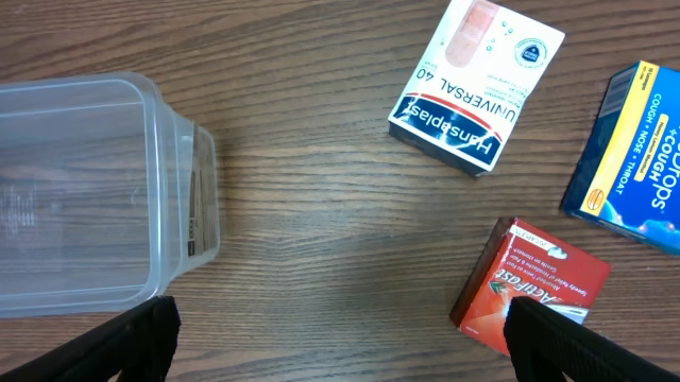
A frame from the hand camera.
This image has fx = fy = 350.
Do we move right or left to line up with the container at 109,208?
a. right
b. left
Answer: b
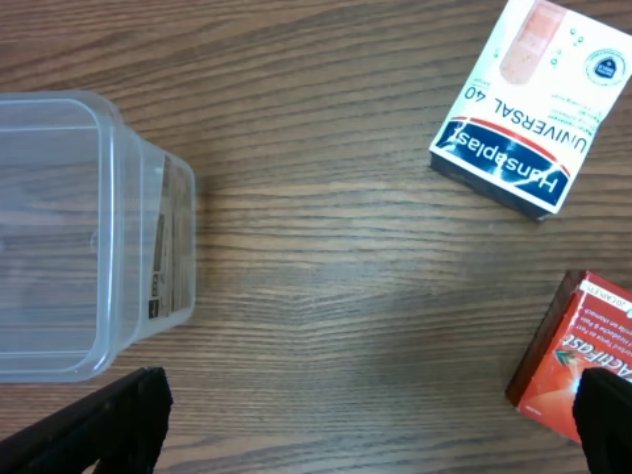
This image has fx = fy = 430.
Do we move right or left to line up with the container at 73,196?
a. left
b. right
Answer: a
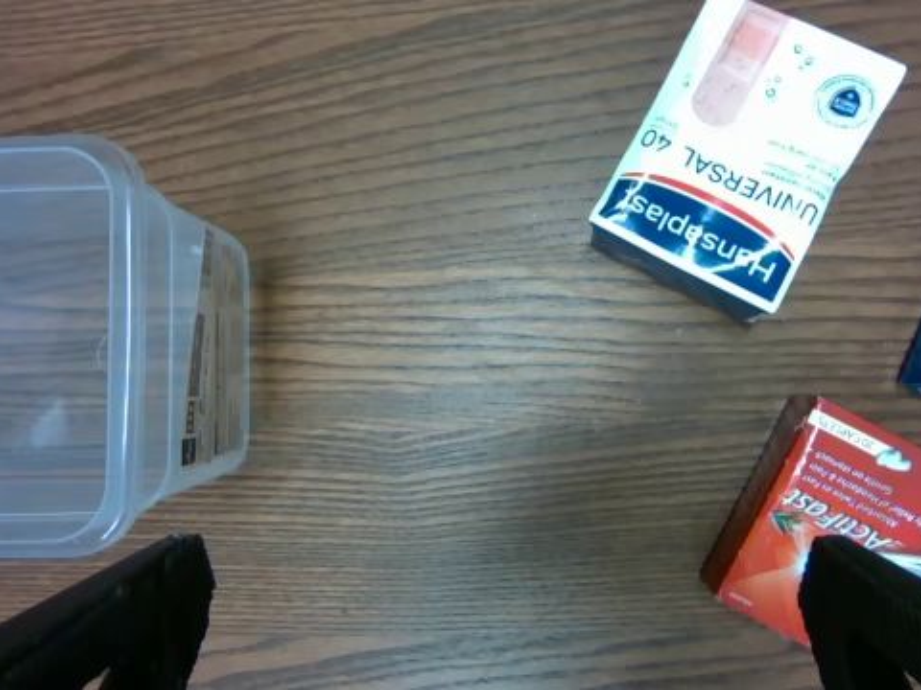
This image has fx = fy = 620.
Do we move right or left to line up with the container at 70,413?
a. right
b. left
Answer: b
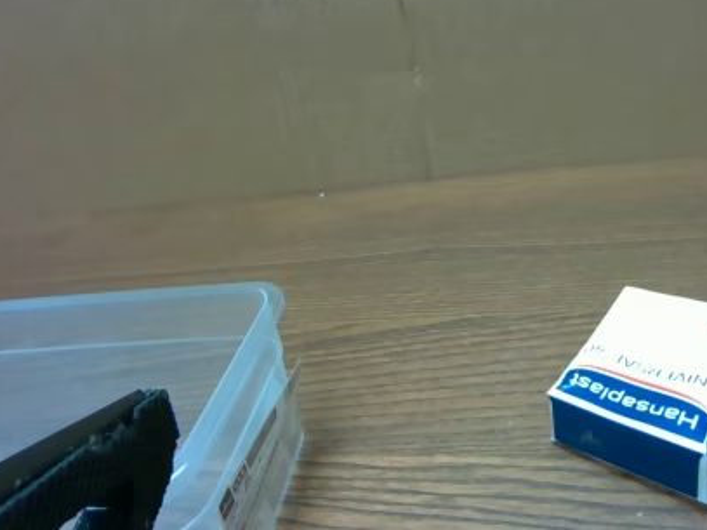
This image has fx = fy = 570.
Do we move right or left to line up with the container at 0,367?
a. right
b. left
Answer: b
